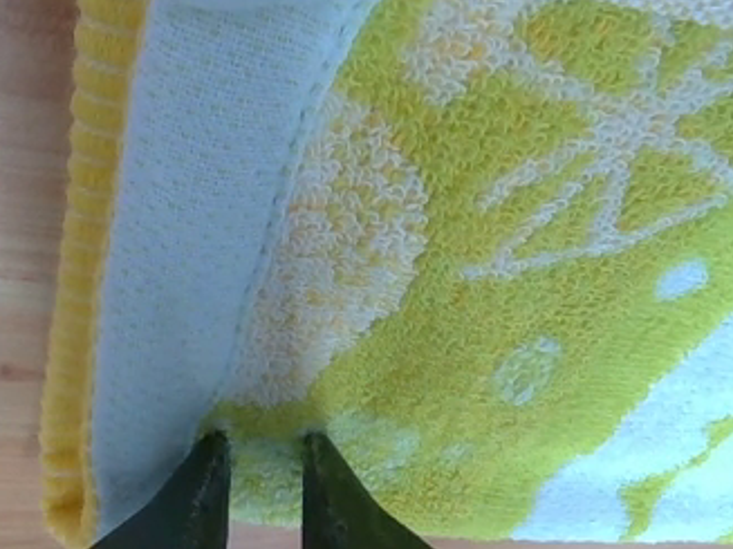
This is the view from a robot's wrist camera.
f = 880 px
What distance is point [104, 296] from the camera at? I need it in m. 0.107 m
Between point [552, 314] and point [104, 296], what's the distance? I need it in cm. 6.3 cm
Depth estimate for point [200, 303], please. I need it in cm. 11.4 cm
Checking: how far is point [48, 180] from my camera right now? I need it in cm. 10.3 cm
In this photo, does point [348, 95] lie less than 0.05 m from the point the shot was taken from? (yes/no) no
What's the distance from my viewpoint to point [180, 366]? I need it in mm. 120 mm
